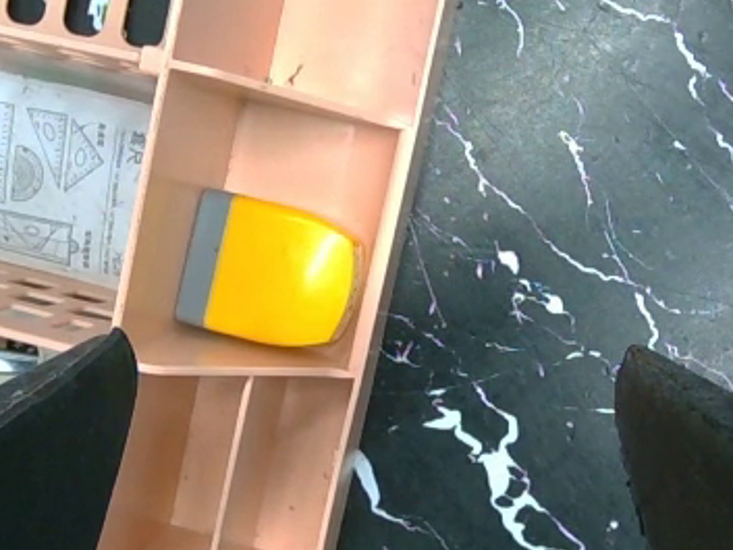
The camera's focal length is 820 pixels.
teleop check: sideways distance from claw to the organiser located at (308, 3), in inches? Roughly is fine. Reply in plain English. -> The off-center distance of the organiser located at (308, 3) from the gripper centerline is 1 inch left.
